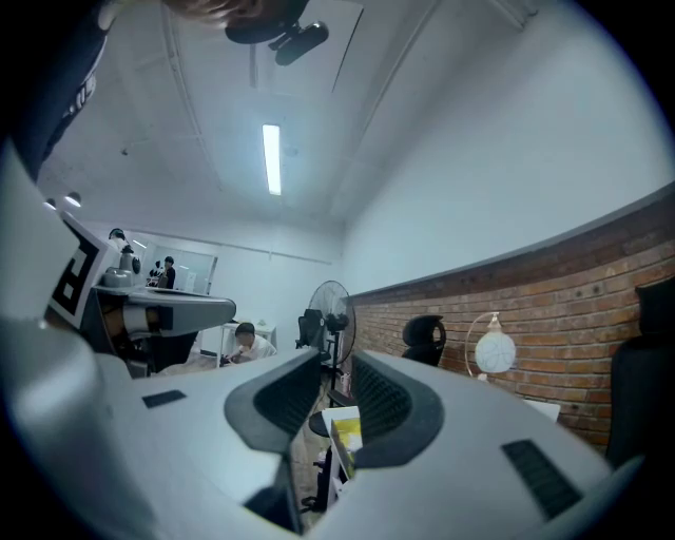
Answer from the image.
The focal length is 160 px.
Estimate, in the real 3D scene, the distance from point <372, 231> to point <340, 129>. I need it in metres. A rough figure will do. About 1.5 meters.
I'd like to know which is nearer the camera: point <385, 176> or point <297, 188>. Point <385, 176>.
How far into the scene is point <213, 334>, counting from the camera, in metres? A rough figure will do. About 2.3 meters.
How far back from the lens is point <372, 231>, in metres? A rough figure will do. About 2.1 meters.
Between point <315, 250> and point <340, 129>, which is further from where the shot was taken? Point <315, 250>.
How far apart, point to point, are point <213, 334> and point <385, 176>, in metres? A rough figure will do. About 3.8 meters.
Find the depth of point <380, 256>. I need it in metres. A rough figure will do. About 1.8 meters.
